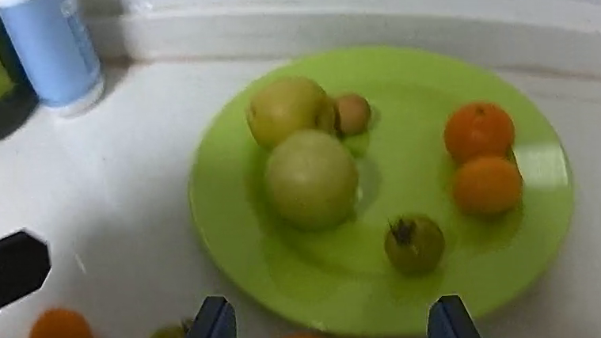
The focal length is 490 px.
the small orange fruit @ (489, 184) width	38 mm.
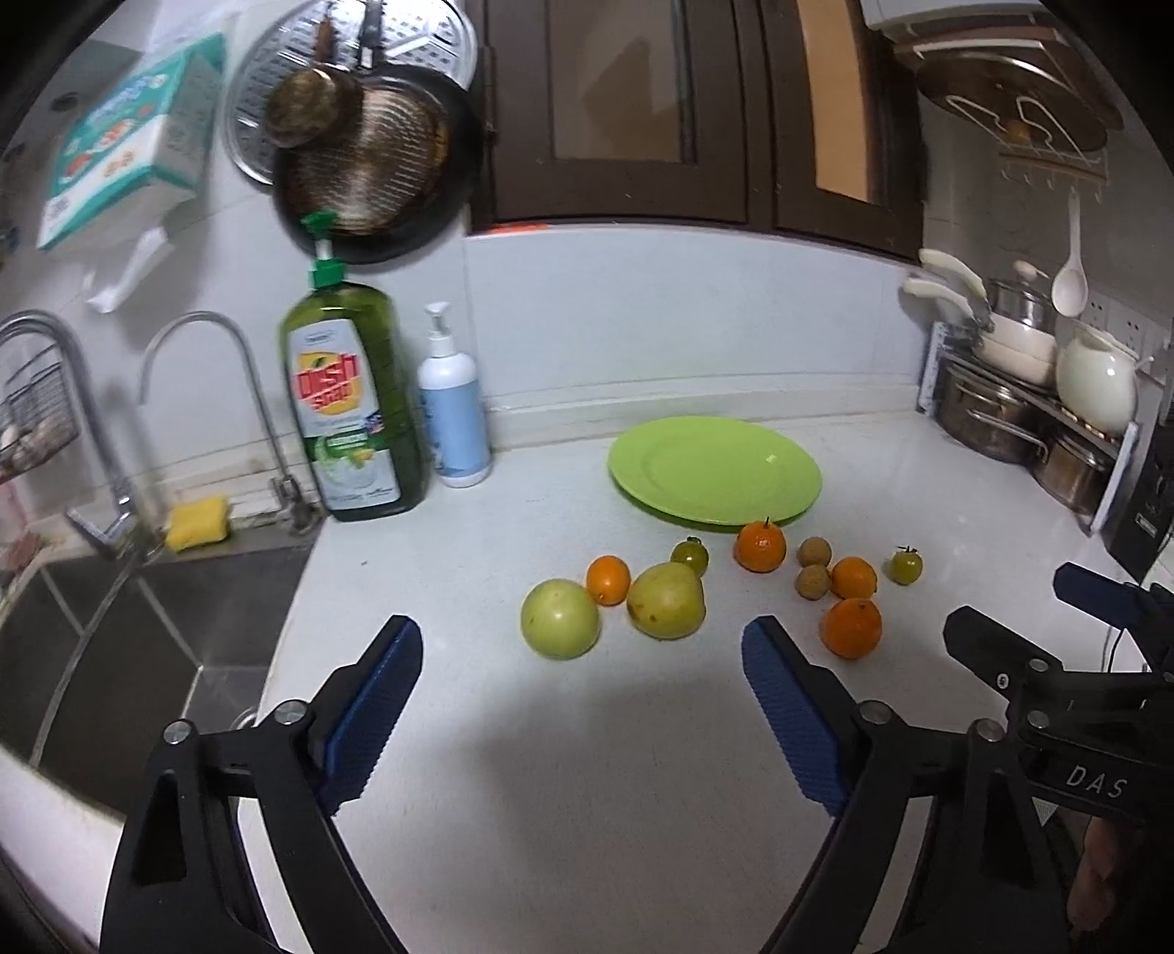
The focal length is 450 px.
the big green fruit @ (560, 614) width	48 mm.
